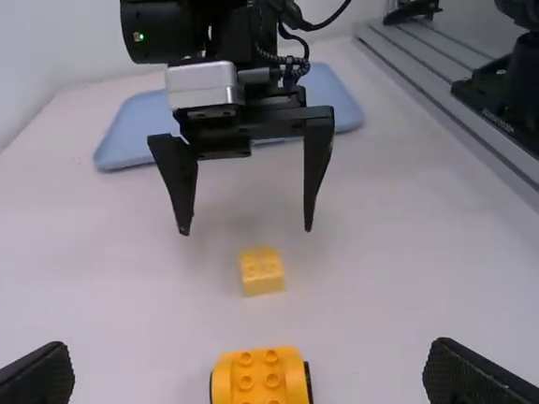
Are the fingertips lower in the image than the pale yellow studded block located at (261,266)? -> Yes.
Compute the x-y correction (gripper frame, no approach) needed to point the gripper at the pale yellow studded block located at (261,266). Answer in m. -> Shift 0.011 meters right and 0.087 meters down.
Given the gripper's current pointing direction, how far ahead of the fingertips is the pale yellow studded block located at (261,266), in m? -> 0.183 meters or so.
